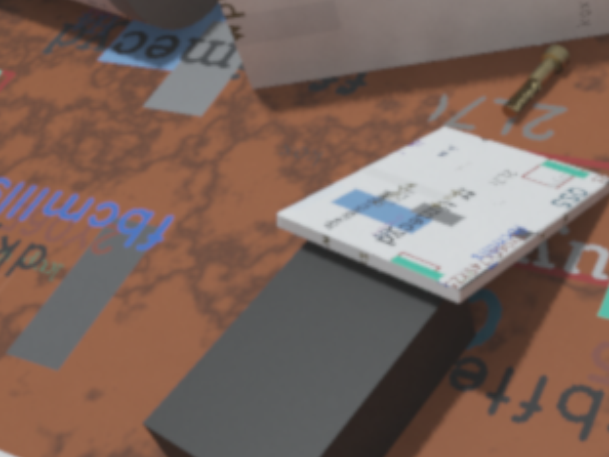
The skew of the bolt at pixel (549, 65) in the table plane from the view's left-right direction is 49°.
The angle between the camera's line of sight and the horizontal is 44°.
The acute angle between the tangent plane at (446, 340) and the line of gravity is 0°.
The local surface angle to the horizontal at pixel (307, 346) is 0°.
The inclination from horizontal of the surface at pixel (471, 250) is 22°.
